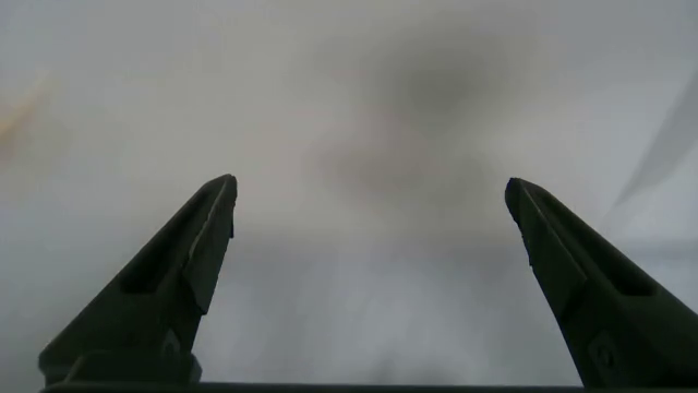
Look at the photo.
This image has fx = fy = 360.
Q1. Is the separation between the spot at pixel <597, 217> and the camera under 20 centimetres?
A1. No

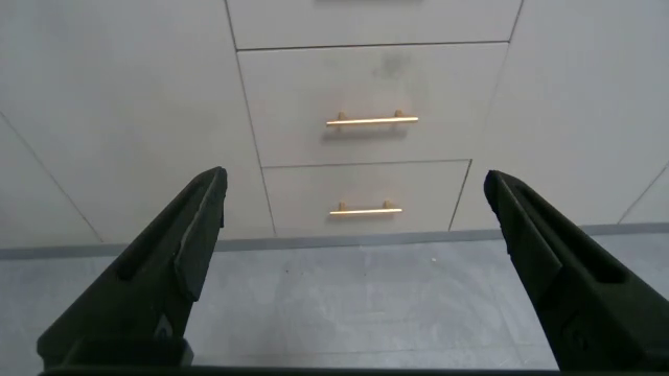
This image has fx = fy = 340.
Q2. Is the separation between the spot at pixel <612, 89> and the camera under 90 centimetres?
A2. Yes

